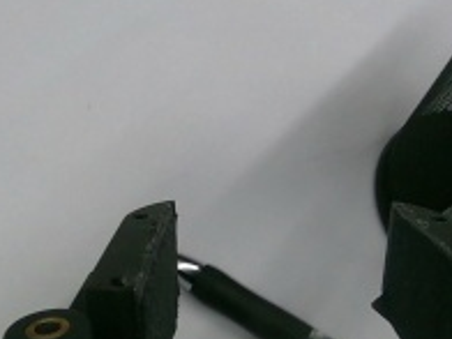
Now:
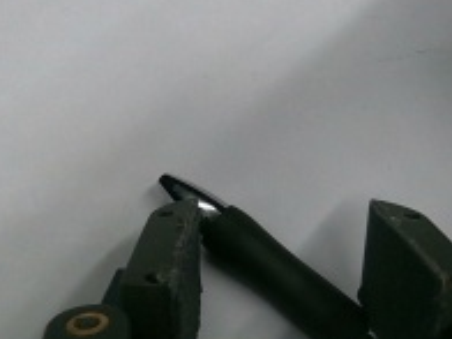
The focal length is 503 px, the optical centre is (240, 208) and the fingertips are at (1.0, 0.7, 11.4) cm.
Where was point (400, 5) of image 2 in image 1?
[321, 119]
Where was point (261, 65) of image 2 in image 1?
[224, 165]
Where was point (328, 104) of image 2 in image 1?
[273, 191]
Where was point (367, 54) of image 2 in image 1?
[299, 154]
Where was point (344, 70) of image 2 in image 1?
[283, 166]
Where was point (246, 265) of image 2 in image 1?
[219, 301]
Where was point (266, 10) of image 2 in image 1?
[226, 125]
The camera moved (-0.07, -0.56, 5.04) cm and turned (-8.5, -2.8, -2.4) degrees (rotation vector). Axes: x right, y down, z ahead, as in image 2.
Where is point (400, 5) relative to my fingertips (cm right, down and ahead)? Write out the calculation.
Same point in image 1: (321, 119)
Lens distortion: small
Corrected for the turn = (321, 119) rotated by (8.5, 2.8, 2.4) degrees = (356, 42)
Parallax in x = 356 - 400 = -44 px
Pixels from centre = 356 - 240 = 116 px
Depth = (focal length · move right - pixels from centre · move ahead) / parallax = (503 · (-0.07) - 116 · 5.04) / (-44) = (-35.21 - 584.64) / (-44) = -619.85 / (-44) = 14.1 cm
Right of the camera = (x - centre x) · depth / focal length = (400 - 240) · 14.1 / 503 = 4.5 cm
Down from the camera = (y - centre y) · depth / focal length = (5 - 208) · 14.1 / 503 = -5.7 cm
From the fingertips = (right, down, depth) - fingertips = (4.5, -5.7, 14.1) - (1.0, 0.7, 11.4) = (3.5, -6.4, 2.7) cm
Between the fingers? no
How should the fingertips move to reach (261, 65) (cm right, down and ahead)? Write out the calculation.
Same point in image 1: (224, 165)
Lens distortion: small
Corrected for the turn = (224, 165) rotated by (8.5, 2.8, 2.4) degrees = (252, 88)
Parallax in y = 88 - 65 = 23 px
Pixels from centre = 88 - 208 = -120 px
Depth = (focal length · move down - pixels from centre · move ahead) / parallax = (503 · (-0.56) - (-120) · 5.04) / 23 = (-281.68 - (-604.8)) / 23 = 323.12 / 23 = 14.0 cm
Right of the camera = (x - centre x) · depth / focal length = (261 - 240) · 14.0 / 503 = 0.6 cm
Down from the camera = (y - centre y) · depth / focal length = (65 - 208) · 14.0 / 503 = -4.0 cm
From the fingertips = (right, down, depth) - fingertips = (0.6, -4.0, 14.0) - (1.0, 0.7, 11.4) = (-0.4, -4.7, 2.6) cm
Between the fingers? no
